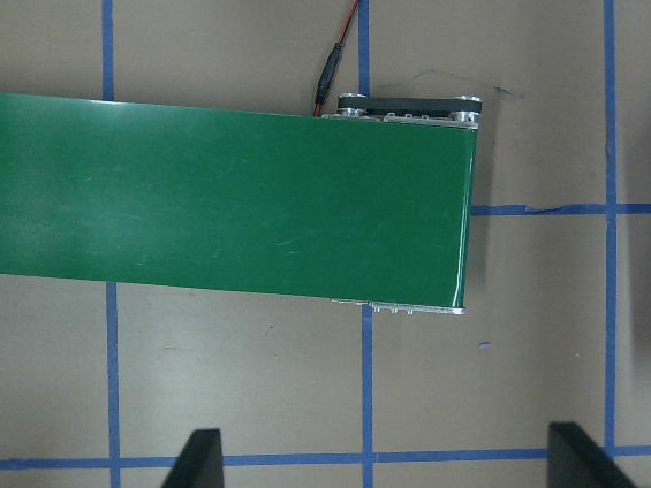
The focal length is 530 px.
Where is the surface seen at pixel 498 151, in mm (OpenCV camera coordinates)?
(166, -89, 504)

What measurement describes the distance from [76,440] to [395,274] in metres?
0.351

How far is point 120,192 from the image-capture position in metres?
0.447

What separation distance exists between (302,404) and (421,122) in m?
0.287

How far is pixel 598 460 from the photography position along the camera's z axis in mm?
120

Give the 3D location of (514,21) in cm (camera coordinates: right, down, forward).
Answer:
(18.0, -21.3, 49.8)

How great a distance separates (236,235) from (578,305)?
0.333 meters

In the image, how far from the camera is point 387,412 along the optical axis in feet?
1.698

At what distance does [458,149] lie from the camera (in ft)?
1.432

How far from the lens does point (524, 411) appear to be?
51.5 cm

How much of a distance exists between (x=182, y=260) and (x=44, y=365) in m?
0.198

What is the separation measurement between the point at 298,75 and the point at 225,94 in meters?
0.072

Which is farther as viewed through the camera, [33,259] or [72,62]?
[72,62]

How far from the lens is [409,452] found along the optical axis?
1.702 ft

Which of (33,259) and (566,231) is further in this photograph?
(566,231)

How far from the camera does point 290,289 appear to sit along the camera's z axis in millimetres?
443

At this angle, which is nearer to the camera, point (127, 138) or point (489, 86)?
point (127, 138)

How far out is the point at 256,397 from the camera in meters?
0.519

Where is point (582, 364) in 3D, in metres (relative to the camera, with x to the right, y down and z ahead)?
(0.251, 0.118, 0.512)

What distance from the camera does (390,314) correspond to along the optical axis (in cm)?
51.3

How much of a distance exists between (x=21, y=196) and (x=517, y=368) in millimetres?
472
